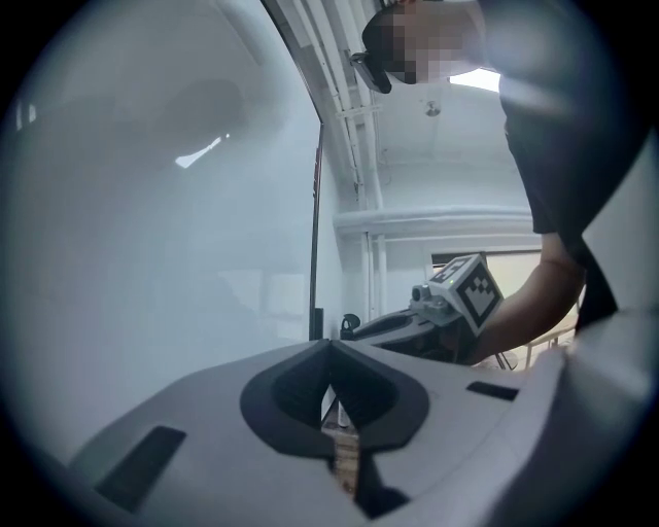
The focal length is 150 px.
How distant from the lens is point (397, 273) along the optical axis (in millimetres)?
1872

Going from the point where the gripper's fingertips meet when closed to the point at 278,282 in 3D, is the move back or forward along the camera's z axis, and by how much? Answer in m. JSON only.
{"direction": "forward", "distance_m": 0.092}

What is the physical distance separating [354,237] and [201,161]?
6.944 ft

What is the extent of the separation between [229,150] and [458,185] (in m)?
2.736

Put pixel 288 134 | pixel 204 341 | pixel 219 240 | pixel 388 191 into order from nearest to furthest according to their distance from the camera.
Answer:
1. pixel 204 341
2. pixel 219 240
3. pixel 288 134
4. pixel 388 191

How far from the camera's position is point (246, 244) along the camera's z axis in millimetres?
151

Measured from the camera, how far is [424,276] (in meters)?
1.786

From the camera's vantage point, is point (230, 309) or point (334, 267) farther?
point (334, 267)

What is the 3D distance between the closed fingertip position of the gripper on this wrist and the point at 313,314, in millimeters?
186

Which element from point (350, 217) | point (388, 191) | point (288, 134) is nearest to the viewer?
point (288, 134)

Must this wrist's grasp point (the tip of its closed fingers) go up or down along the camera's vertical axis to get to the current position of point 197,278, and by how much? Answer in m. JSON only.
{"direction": "up", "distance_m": 0.042}

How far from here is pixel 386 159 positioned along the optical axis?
6.971 ft

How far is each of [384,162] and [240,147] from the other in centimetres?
264.8

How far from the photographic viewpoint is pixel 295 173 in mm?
251

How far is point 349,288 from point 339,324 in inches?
19.06

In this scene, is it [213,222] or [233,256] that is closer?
[213,222]

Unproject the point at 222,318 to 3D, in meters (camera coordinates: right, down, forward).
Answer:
(-0.095, 0.048, 0.117)

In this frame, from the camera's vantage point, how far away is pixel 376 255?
1921mm

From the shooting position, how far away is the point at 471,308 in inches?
5.01

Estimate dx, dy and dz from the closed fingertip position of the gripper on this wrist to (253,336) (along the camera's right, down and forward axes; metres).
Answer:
(-0.092, 0.025, 0.041)

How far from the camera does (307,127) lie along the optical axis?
30.4cm

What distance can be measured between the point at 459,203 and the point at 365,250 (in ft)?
4.936

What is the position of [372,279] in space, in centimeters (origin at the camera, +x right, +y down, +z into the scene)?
(50.3, 18.5, 182.3)

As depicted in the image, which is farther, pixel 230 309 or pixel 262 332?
pixel 262 332

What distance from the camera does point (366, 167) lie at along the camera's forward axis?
1.846 metres

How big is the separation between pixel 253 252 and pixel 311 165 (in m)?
0.277

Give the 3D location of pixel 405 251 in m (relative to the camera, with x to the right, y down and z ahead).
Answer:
(0.979, -0.163, 1.914)
